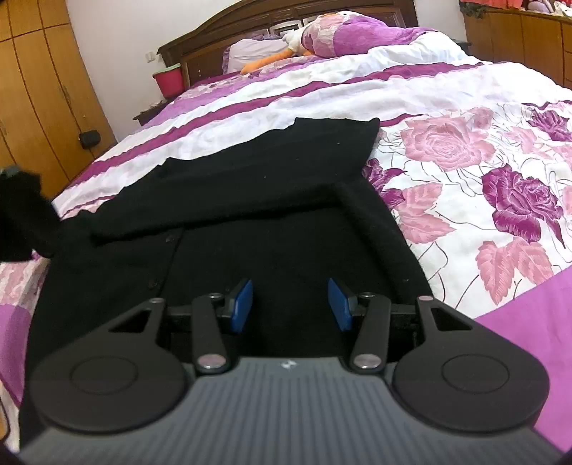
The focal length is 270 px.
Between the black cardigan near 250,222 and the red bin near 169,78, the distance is two hundred eleven centimetres.
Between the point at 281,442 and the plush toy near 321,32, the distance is one hundred twenty-two centimetres.
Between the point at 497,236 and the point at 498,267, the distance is three centimetres.
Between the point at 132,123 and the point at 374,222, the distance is two hundred eighty centimetres.
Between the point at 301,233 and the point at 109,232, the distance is twenty-five centimetres.
